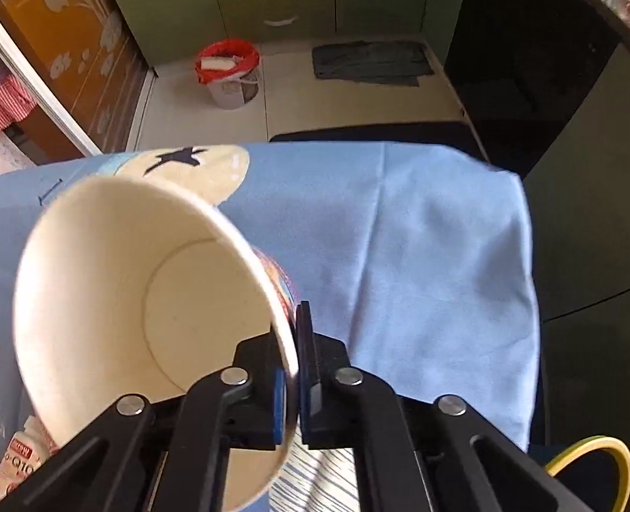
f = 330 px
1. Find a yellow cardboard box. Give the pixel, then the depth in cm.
not in this picture
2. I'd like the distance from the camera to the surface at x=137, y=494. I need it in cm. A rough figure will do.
5
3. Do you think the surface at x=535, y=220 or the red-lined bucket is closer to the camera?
surface at x=535, y=220
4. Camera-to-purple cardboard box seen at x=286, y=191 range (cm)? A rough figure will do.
no purple cardboard box in view
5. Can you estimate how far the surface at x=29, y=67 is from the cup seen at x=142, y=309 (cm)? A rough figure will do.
87
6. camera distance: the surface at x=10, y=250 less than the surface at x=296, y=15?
yes
